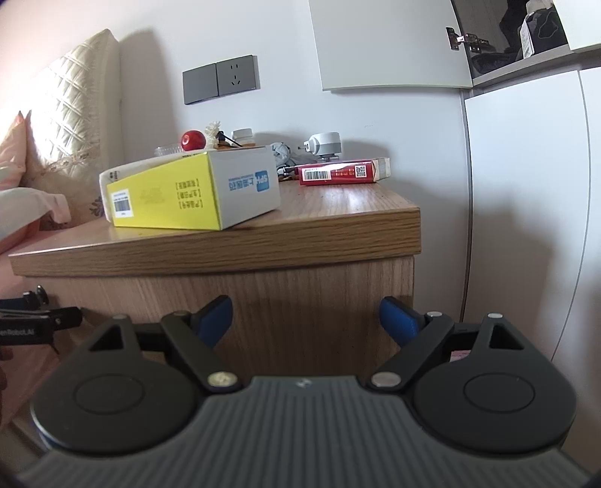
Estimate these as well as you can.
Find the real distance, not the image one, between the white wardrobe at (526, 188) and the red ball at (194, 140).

52.3 centimetres

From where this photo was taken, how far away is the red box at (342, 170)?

26.4 centimetres

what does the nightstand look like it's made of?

It looks like wood or a wood-grain laminate.

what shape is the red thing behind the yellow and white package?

It's round, like a small ball.

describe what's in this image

A gripper with two dark arms and blue tips faces a bedside cabinet with a yellow and white box, a red box and other small items on top, with a bed on the left and white cupboards on the right.

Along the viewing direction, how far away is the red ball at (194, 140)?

30.7 centimetres

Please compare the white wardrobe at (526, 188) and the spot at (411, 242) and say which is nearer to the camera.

The spot at (411, 242)

